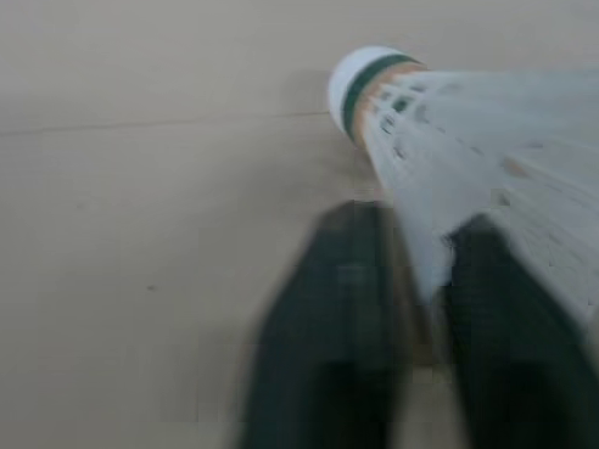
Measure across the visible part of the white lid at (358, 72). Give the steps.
Real size ~ 2.0 cm
Edge pixels: (330, 111), (379, 46)
Size in the image = sqrt((379 - 330)**2 + (111 - 46)**2) = 81 px
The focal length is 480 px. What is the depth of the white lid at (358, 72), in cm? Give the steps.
Distance = focal length * real size / size in the image = 480 * 2.0 / 81 = 11.9 cm
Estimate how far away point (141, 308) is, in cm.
8.6
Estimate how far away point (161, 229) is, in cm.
10.1
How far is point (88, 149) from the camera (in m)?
0.115
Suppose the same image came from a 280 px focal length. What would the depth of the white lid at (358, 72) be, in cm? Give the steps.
Distance = focal length * real size / size in the image = 280 * 2.0 / 81 = 6.9 cm
